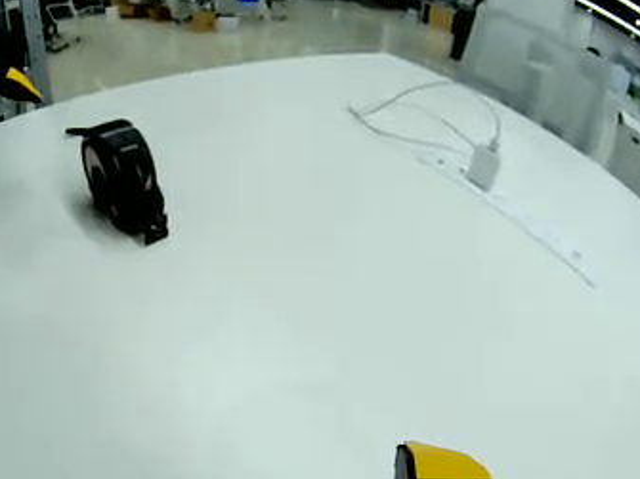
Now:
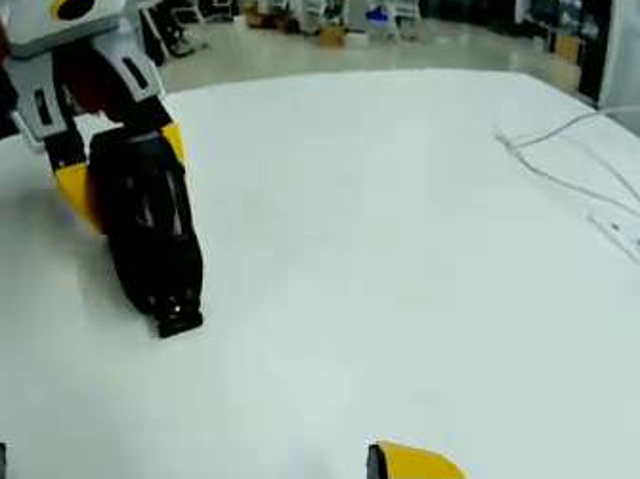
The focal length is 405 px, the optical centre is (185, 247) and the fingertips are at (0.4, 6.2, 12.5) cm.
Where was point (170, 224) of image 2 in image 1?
[146, 180]
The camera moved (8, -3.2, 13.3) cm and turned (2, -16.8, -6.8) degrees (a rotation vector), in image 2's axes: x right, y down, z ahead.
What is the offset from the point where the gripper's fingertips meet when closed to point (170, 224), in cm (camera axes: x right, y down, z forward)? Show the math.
Same point in image 1: (146, 180)
Lens distortion: small
Without the rotation = (146, 180) rotated by (-2, 16.8, 6.8) degrees = (273, 196)
Parallax in x = 273 - 170 = 103 px
Pixels from centre = 273 - 185 = 88 px
Depth = (focal length × move right - pixels from centre × move ahead) / parallax = (405 × 8 - 88 × 13.3) / 103 = (3240 - 1170.4) / 103 = 2069.6 / 103 = 20.1 cm
Right of the camera = (x - centre x) × depth / focal length = (170 - 185) × 20.1 / 405 = -0.7 cm
Down from the camera = (y - centre y) × depth / focal length = (224 - 247) × 20.1 / 405 = -1.1 cm
From the fingertips = (right, down, depth) - fingertips = (-0.7, -1.1, 20.1) - (0.4, 6.2, 12.5) = (-1.1, -7.3, 7.6) cm
Is that point where the fingertips would close? no
